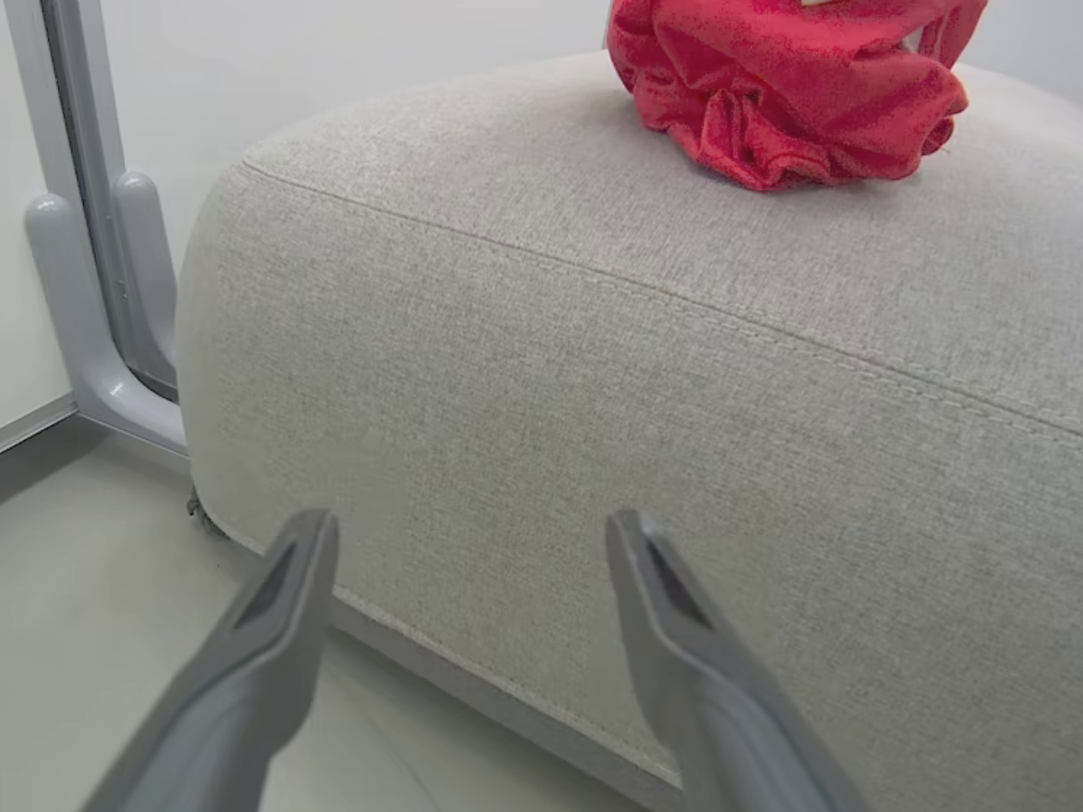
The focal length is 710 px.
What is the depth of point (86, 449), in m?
0.668
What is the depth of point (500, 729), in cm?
48.3
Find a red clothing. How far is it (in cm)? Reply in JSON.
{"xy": [783, 84], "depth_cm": 27.0}
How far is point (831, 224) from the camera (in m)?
0.272
